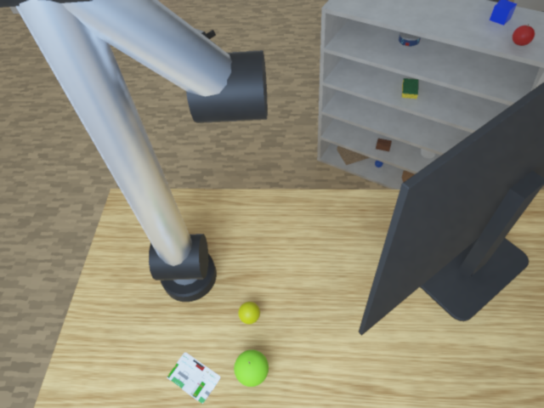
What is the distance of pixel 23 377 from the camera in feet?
5.576

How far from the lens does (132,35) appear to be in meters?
0.426

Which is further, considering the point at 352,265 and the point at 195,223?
the point at 195,223

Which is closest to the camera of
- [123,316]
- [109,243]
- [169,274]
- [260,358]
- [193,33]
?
[193,33]

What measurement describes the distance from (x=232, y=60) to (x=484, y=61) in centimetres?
142.3

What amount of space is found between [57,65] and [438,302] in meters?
0.744

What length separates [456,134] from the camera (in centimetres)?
183.8

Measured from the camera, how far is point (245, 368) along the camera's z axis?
0.722m

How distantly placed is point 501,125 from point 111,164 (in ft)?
1.511

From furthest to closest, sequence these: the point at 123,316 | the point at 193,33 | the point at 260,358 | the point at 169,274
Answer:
the point at 123,316, the point at 169,274, the point at 260,358, the point at 193,33

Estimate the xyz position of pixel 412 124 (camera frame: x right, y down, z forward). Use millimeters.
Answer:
(633, -357, 1892)

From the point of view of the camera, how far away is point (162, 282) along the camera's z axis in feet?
2.791

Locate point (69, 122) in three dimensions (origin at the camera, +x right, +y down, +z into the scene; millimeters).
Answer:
(-1245, -498, 2583)

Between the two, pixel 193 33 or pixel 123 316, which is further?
pixel 123 316

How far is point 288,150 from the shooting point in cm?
232.9

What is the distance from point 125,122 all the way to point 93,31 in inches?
4.55

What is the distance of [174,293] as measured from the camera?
836mm

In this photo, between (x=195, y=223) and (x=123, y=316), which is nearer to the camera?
(x=123, y=316)

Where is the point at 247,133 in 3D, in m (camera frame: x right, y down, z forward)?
(-0.140, -0.410, 2.428)

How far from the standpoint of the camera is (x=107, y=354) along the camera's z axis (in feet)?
2.650

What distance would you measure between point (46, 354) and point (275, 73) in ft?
6.602

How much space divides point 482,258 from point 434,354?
0.638ft

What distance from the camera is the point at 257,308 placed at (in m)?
0.806
